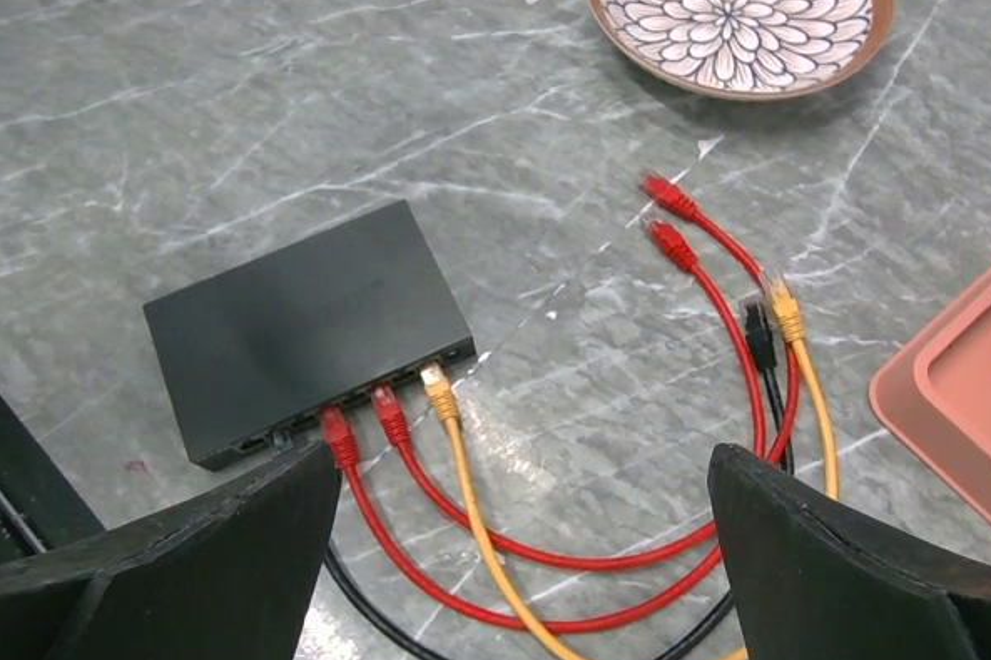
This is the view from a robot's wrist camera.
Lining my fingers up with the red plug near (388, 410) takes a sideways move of 7.9cm to the left.
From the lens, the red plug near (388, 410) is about 35.1cm away.
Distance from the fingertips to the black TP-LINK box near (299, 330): 24.9cm.
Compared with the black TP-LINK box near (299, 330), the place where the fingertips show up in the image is lower.
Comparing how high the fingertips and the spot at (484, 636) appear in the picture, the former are higher.
